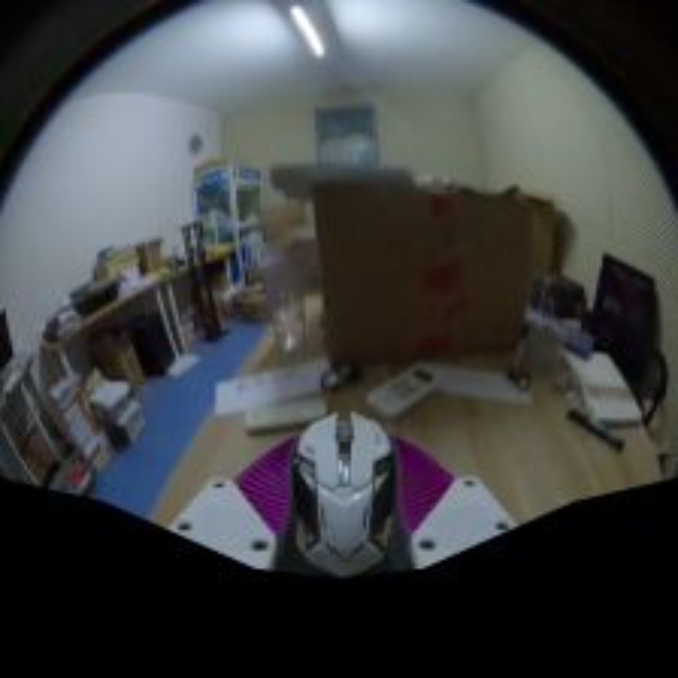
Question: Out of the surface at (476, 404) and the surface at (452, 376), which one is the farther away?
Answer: The surface at (452, 376).

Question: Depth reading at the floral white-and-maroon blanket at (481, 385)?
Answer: I don't see a floral white-and-maroon blanket.

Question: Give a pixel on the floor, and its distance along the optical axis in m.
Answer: (192, 416), 1.37 metres

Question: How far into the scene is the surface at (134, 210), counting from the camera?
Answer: About 1.75 metres.

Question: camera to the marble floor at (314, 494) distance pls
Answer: I'd need a view that shows the marble floor, and this one doesn't.

